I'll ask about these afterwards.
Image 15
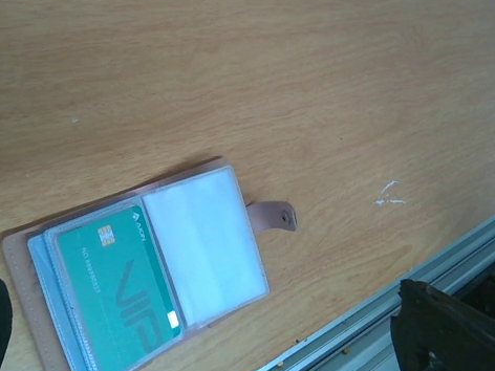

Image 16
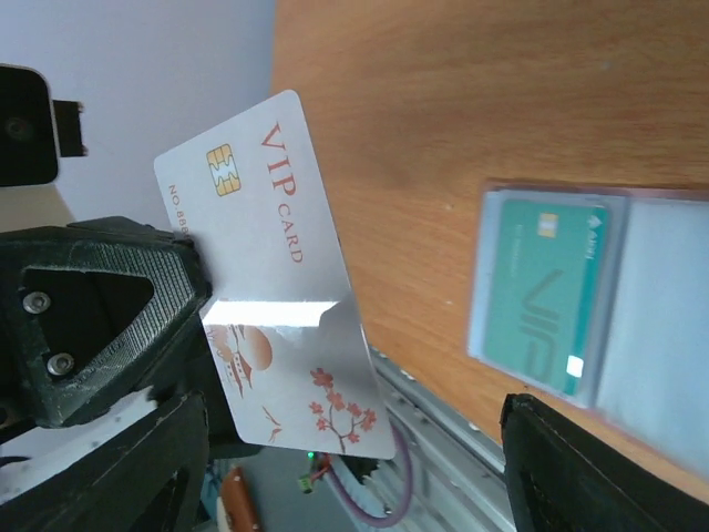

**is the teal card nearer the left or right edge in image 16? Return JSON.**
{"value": "right"}

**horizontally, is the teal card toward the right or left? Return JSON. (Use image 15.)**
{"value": "left"}

